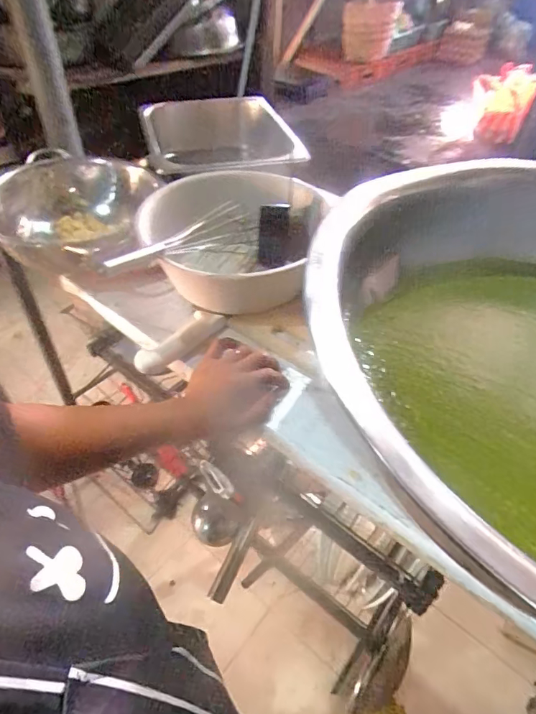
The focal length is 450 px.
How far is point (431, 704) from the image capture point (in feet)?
3.70

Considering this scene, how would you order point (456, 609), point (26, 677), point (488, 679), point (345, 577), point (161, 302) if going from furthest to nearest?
1. point (456, 609)
2. point (488, 679)
3. point (345, 577)
4. point (161, 302)
5. point (26, 677)

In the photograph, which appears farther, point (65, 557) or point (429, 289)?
point (429, 289)

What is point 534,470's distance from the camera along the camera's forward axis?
0.67 meters

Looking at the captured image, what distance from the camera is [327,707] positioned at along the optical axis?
1198 mm

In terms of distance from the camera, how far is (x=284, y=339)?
0.63m

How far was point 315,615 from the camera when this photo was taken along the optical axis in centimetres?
129.9

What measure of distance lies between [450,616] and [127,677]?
1.27 m

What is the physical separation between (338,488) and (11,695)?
1.192ft

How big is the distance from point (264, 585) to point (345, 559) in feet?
2.29

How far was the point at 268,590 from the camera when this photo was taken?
1.37m

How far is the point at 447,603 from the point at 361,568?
2.140 ft

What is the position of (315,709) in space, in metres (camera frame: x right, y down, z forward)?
(0.129, 0.948, 1.208)

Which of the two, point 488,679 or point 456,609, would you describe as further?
point 456,609

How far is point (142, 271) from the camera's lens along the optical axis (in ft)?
2.27

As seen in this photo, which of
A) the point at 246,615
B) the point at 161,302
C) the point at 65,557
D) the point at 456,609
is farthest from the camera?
the point at 246,615

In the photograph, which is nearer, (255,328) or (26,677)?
(26,677)

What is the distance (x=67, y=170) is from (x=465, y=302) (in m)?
0.68

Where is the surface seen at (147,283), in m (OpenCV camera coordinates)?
(-0.183, -0.112, 0.683)

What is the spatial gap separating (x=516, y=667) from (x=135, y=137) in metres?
1.50

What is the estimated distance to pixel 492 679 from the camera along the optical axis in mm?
1104

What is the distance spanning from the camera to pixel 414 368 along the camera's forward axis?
740 millimetres

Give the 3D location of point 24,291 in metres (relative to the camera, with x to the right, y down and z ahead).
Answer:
(-0.499, -0.133, 0.919)
